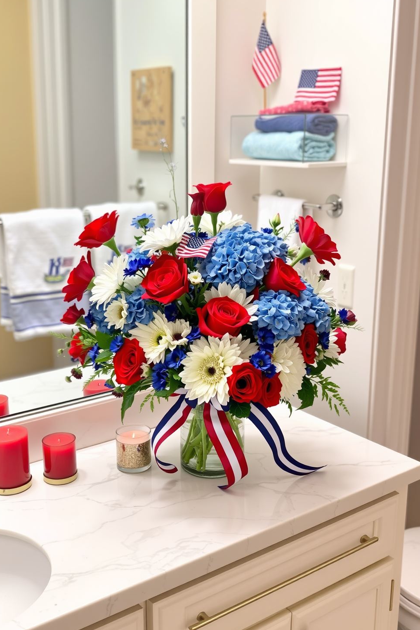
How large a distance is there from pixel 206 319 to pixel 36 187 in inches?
22.5

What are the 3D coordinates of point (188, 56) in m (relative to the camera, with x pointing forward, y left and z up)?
(1.56, 0.05, 0.64)

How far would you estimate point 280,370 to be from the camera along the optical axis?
3.32 feet

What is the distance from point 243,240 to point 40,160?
0.57m

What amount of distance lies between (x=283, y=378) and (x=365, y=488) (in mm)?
304

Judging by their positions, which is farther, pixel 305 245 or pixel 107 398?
pixel 107 398

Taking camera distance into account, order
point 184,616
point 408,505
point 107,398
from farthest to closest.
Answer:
point 408,505 → point 107,398 → point 184,616

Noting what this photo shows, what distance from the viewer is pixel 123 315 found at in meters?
1.06

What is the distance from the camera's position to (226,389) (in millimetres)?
979

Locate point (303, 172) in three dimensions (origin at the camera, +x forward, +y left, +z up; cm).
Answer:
(170, -25, 39)

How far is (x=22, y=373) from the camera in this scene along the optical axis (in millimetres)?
1398

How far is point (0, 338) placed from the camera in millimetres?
1378

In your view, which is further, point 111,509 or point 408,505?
point 408,505

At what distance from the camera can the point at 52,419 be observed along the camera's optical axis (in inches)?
52.4

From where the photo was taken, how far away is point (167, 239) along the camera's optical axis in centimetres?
104

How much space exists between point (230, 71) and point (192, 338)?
91cm

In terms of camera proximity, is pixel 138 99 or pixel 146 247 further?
pixel 138 99

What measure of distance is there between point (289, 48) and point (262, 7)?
0.13 metres

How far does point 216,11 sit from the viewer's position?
5.14 feet

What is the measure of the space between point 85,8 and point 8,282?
0.64m

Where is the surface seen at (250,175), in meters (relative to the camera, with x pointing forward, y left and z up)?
(1.79, -0.11, 0.40)

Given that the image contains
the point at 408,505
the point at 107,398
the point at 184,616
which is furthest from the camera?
the point at 408,505

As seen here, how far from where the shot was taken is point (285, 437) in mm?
1375
